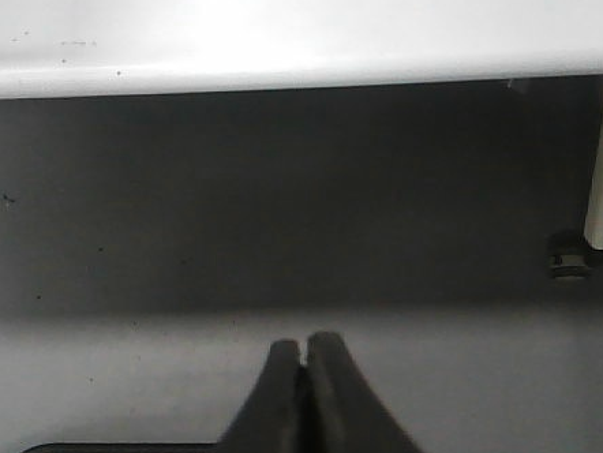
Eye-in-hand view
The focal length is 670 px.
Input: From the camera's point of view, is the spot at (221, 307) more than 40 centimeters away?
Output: Yes.
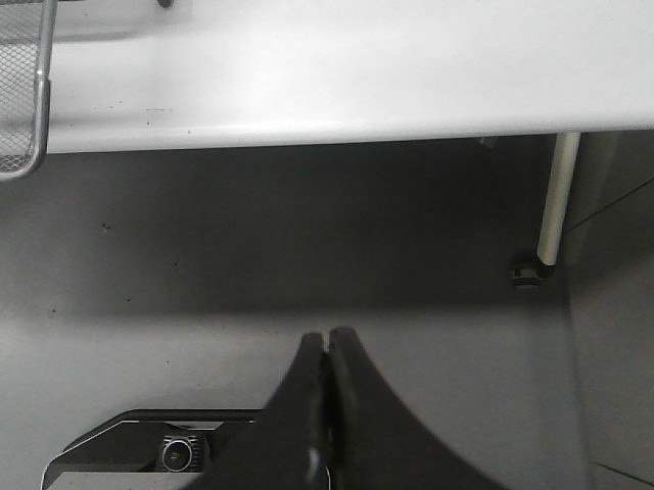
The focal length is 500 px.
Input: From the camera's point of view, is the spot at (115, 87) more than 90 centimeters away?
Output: No.
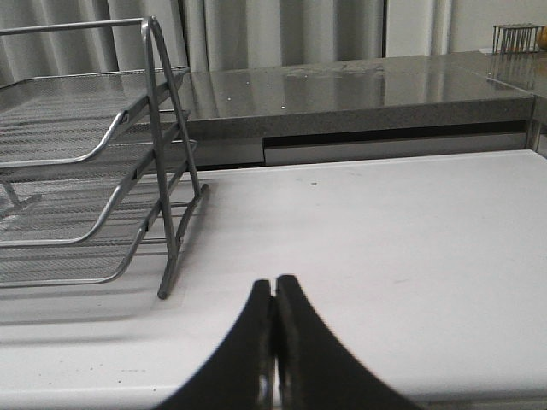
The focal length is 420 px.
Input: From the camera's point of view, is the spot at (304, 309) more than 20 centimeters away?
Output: No.
